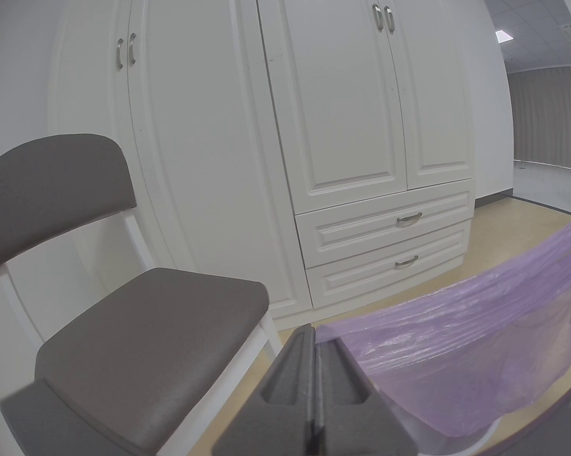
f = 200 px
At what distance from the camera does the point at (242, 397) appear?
Estimated at 49.0 centimetres.
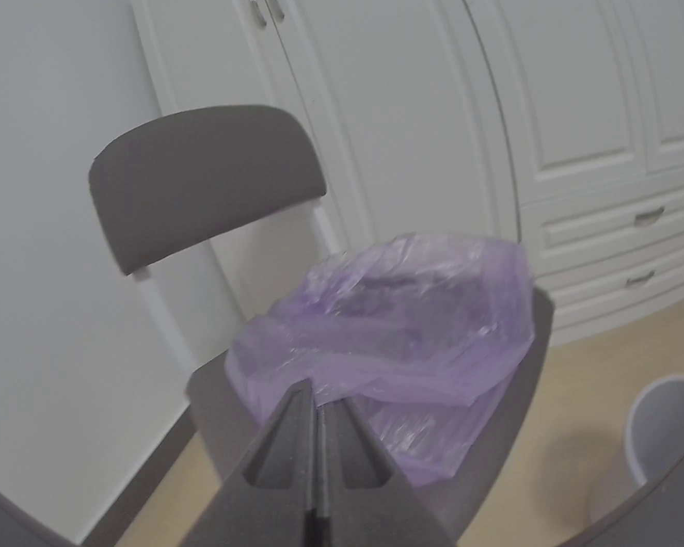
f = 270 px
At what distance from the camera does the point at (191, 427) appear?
Estimated at 74.1 centimetres.
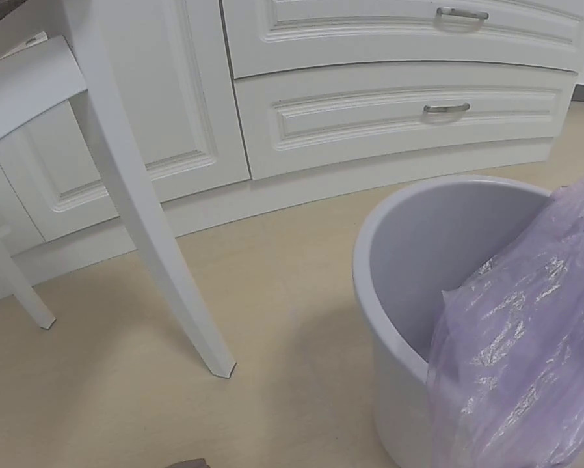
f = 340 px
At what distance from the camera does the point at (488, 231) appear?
Estimated at 27.6 centimetres.
